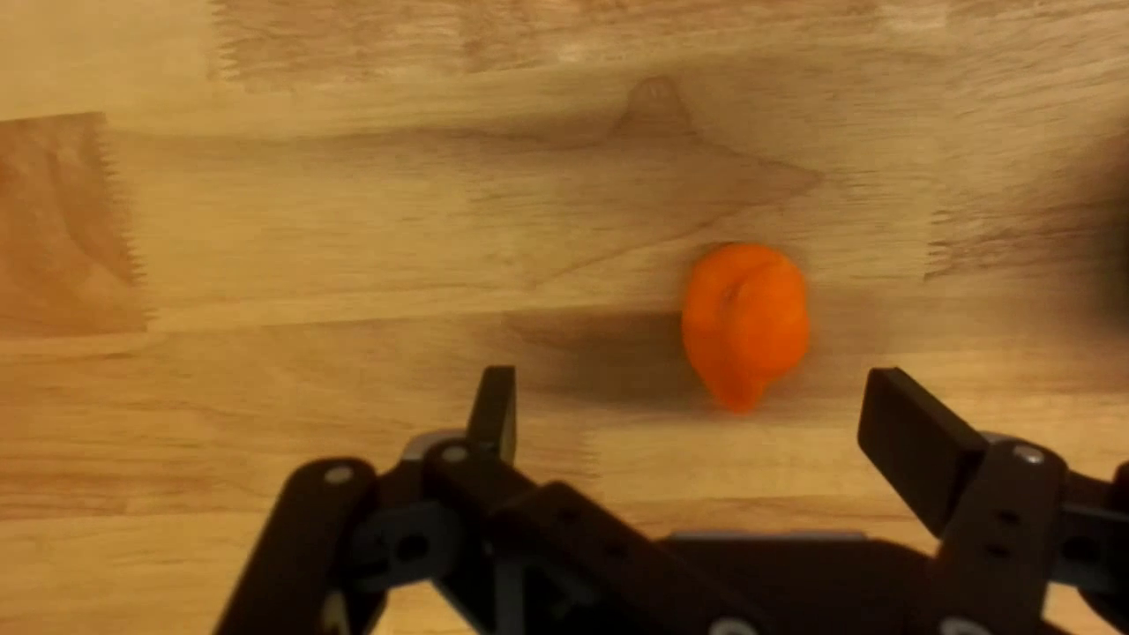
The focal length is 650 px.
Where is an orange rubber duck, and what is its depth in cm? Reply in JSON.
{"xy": [750, 310], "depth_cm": 17.5}
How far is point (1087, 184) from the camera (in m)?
0.195
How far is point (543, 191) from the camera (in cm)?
21.0
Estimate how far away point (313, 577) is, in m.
0.085
